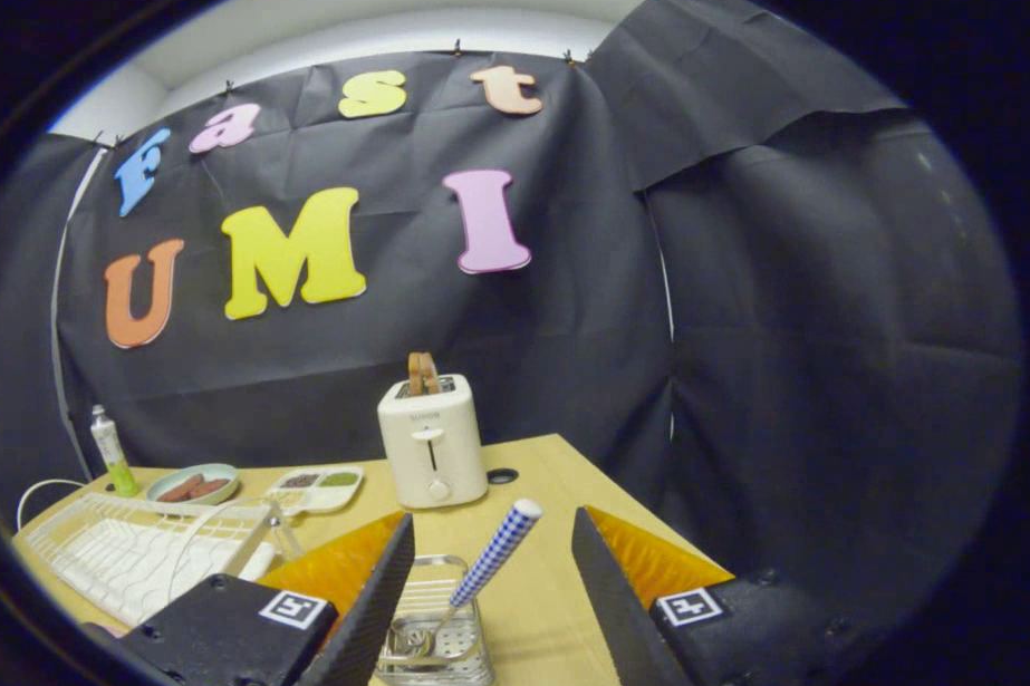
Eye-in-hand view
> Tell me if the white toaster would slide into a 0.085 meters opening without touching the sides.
no
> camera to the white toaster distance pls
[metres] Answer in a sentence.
It's roughly 0.417 meters from the lens.
